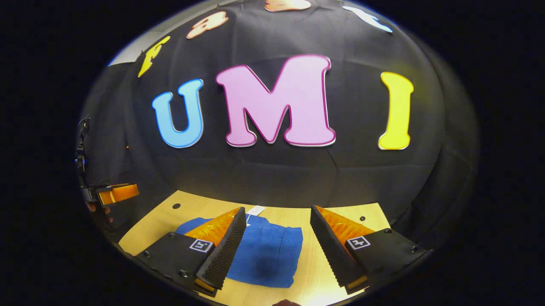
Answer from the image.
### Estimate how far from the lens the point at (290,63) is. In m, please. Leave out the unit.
0.30

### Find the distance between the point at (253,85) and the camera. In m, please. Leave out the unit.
0.35

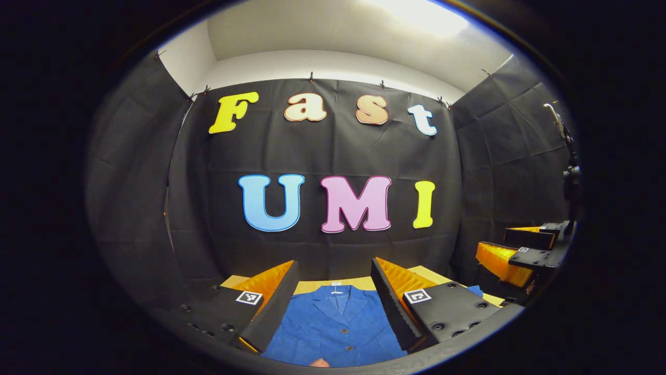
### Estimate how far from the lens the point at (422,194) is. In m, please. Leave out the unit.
0.85

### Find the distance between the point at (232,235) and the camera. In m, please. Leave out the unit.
0.75

